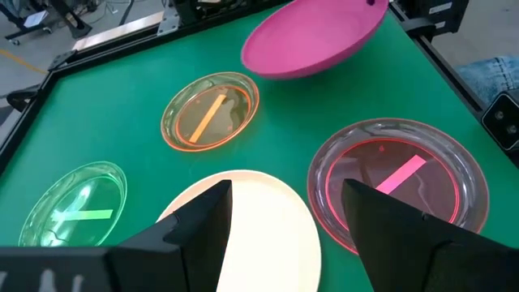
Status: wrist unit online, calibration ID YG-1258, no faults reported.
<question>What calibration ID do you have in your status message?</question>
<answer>YG-1258</answer>
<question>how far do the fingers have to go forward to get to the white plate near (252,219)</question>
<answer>5.5 in</answer>
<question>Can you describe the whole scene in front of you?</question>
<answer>I see a green work surface with several round plates or dishes spread across it, some of them see-through with a coloured strip on or in them. A cream plate lies near the middle and a bright pink dish is at the top. My dark gripper fingers reach in from the bottom, and part of someone's denim clothing shows at the right edge.</answer>
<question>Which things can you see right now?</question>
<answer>I can see a pink dish, a cream plate, three see-through plates with coloured strips, a green tabletop and my black gripper fingers.</answer>
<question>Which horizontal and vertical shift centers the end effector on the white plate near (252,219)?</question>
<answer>left 0.8 in, down 4.3 in</answer>
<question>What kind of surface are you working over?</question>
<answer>I'm working over a flat green tabletop with a dark frame around its edge.</answer>
